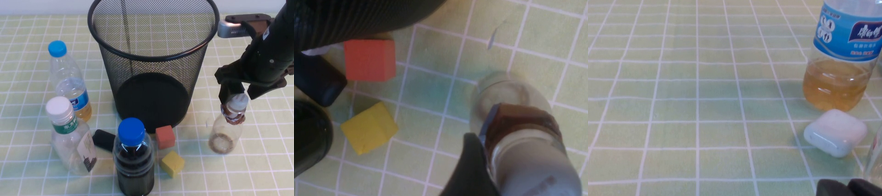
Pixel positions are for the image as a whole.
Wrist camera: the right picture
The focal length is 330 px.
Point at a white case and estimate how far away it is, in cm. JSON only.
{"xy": [835, 132], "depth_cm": 30.0}
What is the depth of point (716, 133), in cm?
32.6
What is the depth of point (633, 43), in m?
0.46
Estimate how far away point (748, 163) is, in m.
0.29
